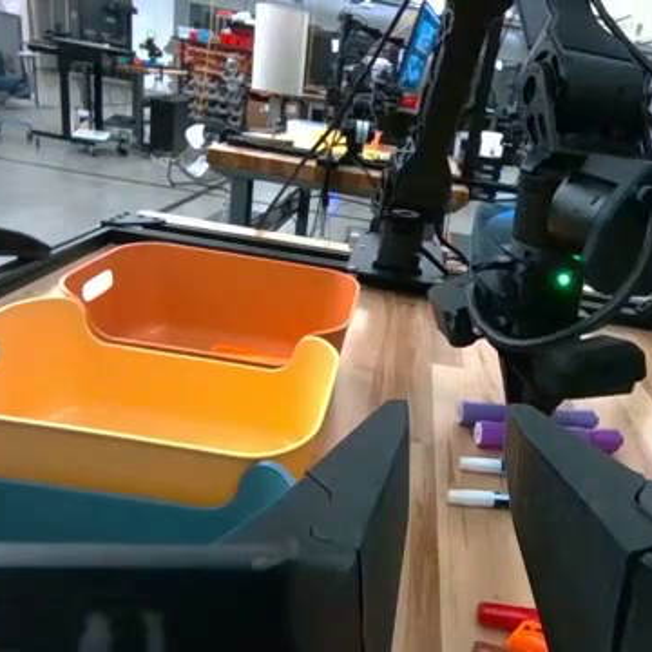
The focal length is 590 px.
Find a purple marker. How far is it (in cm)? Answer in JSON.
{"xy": [489, 433], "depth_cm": 46.3}
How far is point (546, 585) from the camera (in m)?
0.083
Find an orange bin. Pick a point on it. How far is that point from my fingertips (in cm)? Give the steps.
Where the fingertips would meet: at (470, 432), depth ≈ 11.0 cm
Orange bin: at (187, 299), depth ≈ 55.9 cm
Forward = object depth − fingertip depth = 55.9 − 11.0 = 44.9 cm
Right of the fingertips ≈ -22.9 cm
Down from the fingertips ≈ -4.8 cm
Straight-line distance = √(forward² + right² + down²) = √(44.9² + (-22.9)² + (-4.8)²) = 50.6 cm
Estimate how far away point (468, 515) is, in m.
0.391
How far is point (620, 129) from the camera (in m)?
0.377
